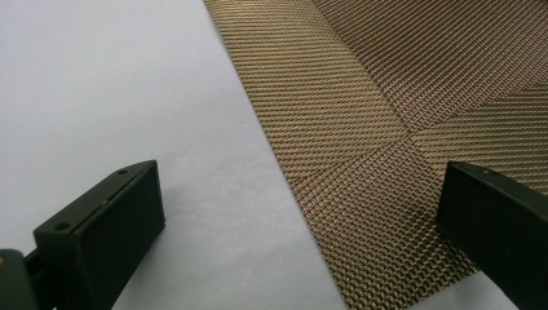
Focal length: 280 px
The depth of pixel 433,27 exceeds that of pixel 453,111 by 0.022m.
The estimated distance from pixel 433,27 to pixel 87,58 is 0.166m.
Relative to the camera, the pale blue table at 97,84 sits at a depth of 0.121m.
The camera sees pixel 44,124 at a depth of 0.112m.
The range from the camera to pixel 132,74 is 0.123m.
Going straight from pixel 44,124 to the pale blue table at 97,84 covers 0.026m.
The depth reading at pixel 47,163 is 0.104m.
